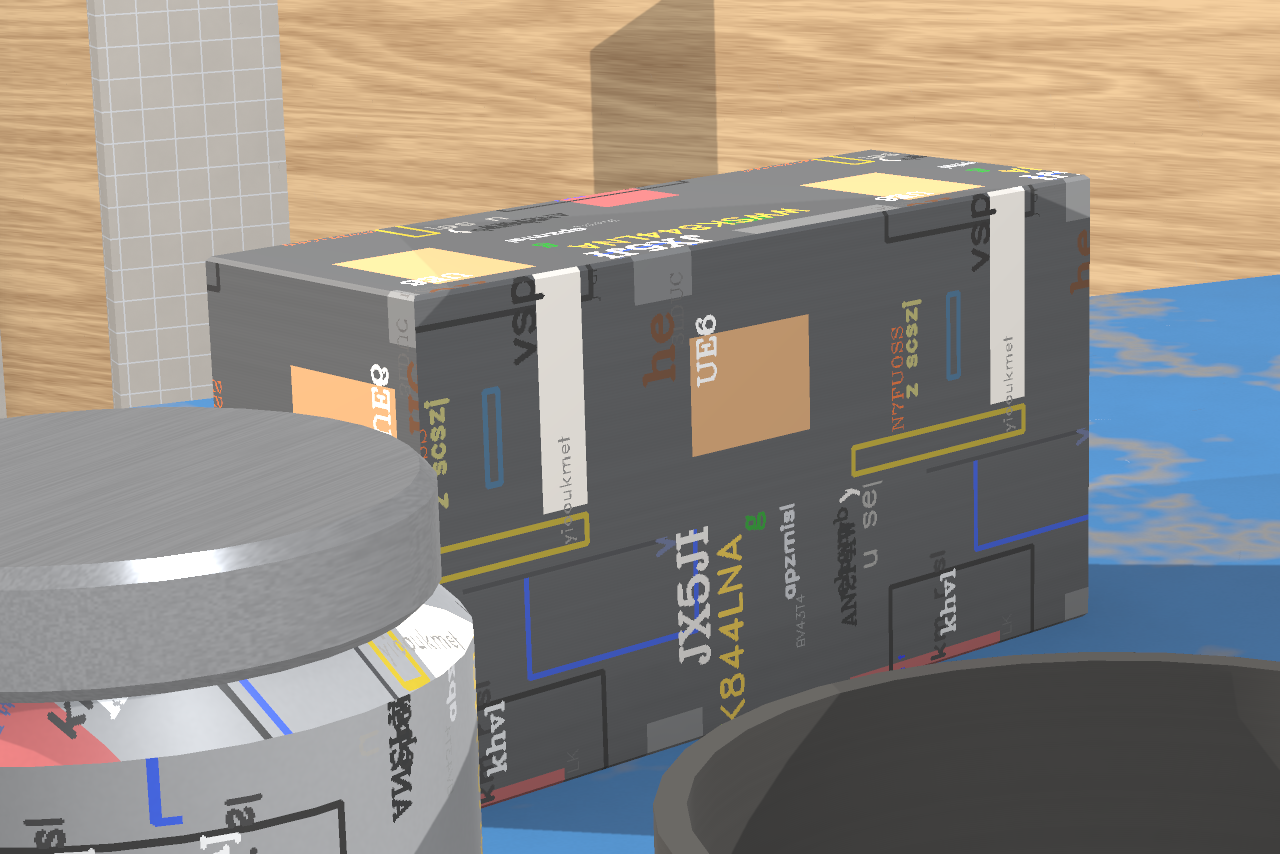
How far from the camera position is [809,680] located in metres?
0.601

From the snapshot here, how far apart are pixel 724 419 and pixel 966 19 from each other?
3.304 meters

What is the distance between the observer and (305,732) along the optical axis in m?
0.333

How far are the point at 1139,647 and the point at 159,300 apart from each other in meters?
2.683

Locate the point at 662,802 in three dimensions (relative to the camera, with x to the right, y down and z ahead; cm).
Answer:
(0.2, 3.4, 27.9)

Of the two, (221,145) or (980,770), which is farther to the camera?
(221,145)

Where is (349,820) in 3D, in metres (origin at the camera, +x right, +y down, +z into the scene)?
(-0.032, 0.043, 0.339)

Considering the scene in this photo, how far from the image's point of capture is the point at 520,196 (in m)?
4.240

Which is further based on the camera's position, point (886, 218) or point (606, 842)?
point (886, 218)

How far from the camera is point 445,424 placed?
1.742 feet

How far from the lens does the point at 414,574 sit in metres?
0.351

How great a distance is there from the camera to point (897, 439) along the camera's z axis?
60.7 centimetres

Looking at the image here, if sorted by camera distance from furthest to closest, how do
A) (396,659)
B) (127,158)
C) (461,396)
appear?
(127,158) > (461,396) > (396,659)

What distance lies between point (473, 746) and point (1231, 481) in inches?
16.98

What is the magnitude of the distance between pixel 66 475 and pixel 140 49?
2880 mm

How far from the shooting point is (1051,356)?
2.082ft

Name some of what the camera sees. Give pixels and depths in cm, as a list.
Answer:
- box [708,430]: 57.3 cm

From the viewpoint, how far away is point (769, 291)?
0.578 metres
